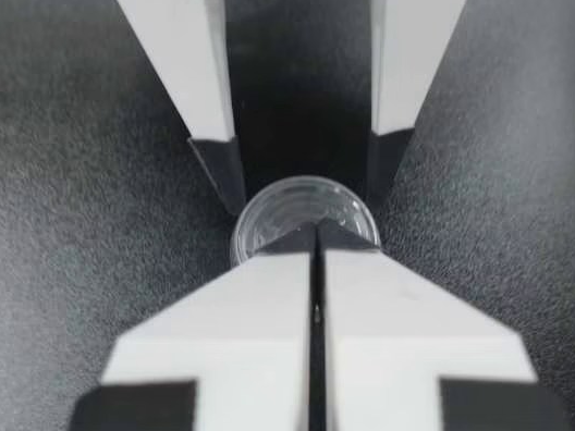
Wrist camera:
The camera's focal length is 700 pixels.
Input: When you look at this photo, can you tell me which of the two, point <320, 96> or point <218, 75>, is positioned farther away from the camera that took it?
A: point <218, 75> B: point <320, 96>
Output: B
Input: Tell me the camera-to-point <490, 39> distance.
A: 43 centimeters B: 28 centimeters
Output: B
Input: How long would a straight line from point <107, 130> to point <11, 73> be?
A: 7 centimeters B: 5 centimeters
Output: B
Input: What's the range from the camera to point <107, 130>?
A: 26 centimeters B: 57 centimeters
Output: A
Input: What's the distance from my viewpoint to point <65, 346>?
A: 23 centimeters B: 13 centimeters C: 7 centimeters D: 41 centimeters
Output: A
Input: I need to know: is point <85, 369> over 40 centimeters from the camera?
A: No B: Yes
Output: A
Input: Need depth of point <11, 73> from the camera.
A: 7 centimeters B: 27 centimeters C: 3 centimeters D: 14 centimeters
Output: B
